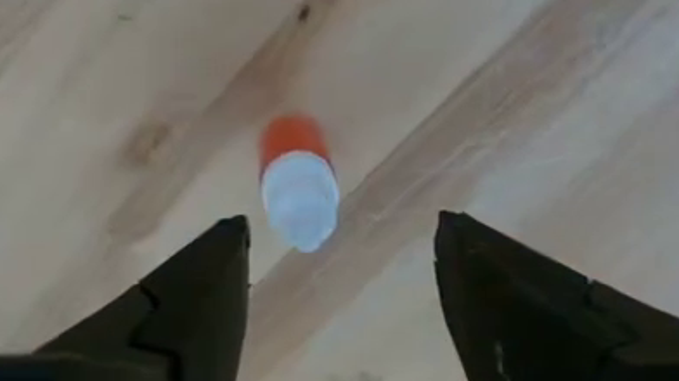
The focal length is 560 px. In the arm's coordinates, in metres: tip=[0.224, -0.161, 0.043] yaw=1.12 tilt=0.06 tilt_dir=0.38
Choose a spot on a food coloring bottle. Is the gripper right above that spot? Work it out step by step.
Food coloring bottle: at (295, 187)
Where the gripper would land: (316, 142)
Gap right in the picture ≈ -0.006 m
Gap up in the picture ≈ -0.005 m
Picture right, in the arm's axes = (cos(yaw), sin(yaw)) = (cos(1.12), sin(1.12)) = (0.436, 0.900)
Picture up, in the arm's axes = (-sin(yaw), cos(yaw)) = (-0.900, 0.436)
Move = gap right × picture right + gap up × picture up = -0.006 × (0.436, 0.900) + (-0.005) × (-0.900, 0.436) = (0.002, -0.008) m
Target = tip + move = (0.224, -0.161) + (0.002, -0.008) = (0.226, -0.169) m
Distance to move = √(0.002² + (-0.008)²) = 0.008 m
Lined up (within 0.02 m)? 0.008 < 0.02, so yes
